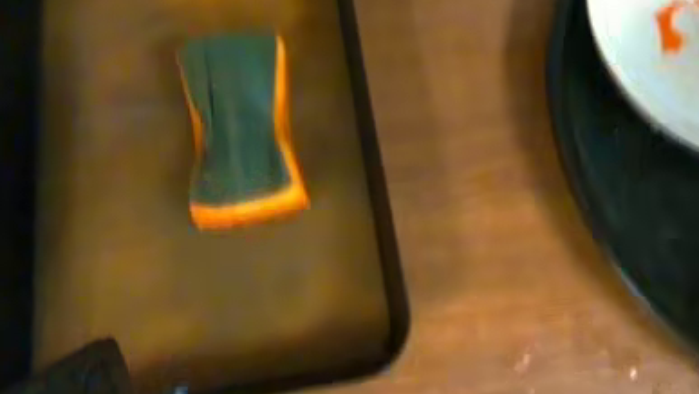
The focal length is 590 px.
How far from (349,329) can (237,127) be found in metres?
0.113

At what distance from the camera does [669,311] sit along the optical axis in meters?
0.270

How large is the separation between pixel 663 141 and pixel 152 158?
0.276 meters

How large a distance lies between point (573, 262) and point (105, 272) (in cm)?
23.6

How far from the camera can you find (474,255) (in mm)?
300

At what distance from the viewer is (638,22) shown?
0.321m

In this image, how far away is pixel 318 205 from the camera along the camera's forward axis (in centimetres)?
30.9

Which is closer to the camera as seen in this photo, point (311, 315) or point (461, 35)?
point (311, 315)

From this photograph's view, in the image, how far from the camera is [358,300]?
295mm

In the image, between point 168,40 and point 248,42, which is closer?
point 248,42

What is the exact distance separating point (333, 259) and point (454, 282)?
6.2cm

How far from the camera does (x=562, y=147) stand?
0.298 metres

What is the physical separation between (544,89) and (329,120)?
122 mm

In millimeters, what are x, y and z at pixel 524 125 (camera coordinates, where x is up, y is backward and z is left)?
(40, -316, -97)

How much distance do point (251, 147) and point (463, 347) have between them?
0.142 metres

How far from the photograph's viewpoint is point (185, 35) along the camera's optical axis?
34.2 cm

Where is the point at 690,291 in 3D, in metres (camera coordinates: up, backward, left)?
(-0.049, -0.281, -0.173)

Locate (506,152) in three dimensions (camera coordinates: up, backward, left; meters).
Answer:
(0.024, -0.313, -0.086)

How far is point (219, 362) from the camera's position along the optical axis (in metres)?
0.293

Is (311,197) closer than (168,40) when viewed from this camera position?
Yes

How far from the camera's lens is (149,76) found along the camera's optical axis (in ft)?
1.103
